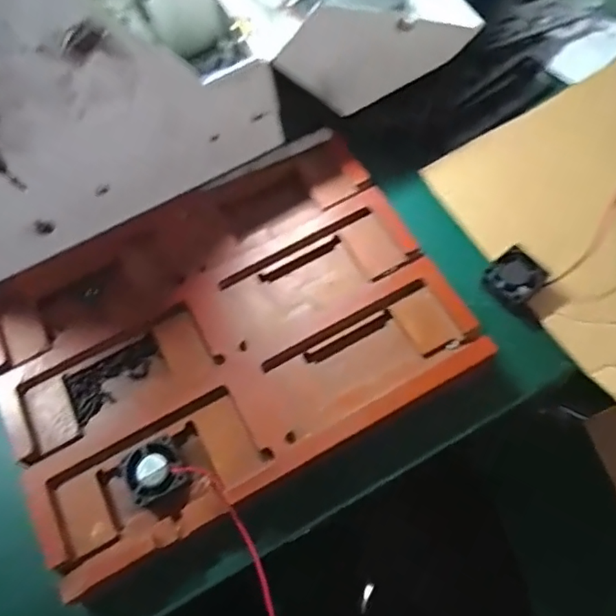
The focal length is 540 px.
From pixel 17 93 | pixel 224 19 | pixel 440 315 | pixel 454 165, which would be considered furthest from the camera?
pixel 454 165

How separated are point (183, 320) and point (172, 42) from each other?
0.734ft

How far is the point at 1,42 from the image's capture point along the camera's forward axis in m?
0.34

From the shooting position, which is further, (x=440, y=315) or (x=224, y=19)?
(x=224, y=19)

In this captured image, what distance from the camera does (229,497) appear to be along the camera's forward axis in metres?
0.38

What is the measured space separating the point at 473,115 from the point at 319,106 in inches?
6.06

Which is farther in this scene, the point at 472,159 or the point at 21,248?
the point at 472,159

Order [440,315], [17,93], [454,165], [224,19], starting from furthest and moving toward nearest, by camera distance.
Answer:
[454,165] → [224,19] → [440,315] → [17,93]

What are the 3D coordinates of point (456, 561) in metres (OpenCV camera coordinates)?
(0.144, 0.245, 0.504)

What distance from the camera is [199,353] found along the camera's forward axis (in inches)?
16.95

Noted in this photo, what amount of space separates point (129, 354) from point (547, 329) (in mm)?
339

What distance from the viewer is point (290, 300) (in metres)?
0.46

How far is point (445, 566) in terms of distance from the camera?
1.657ft

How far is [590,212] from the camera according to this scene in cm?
47.4

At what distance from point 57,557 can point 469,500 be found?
36.2 centimetres

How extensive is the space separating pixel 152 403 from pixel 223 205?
0.619 ft

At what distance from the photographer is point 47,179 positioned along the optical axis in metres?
0.42

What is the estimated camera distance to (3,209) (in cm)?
42.4

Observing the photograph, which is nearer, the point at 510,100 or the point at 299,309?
the point at 299,309

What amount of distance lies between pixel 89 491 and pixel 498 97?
1.656ft

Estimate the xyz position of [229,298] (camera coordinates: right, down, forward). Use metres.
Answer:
(-0.064, -0.008, 0.456)

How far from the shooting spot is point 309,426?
396mm

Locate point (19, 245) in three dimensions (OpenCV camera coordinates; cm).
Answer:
(-23.4, -5.0, 46.1)
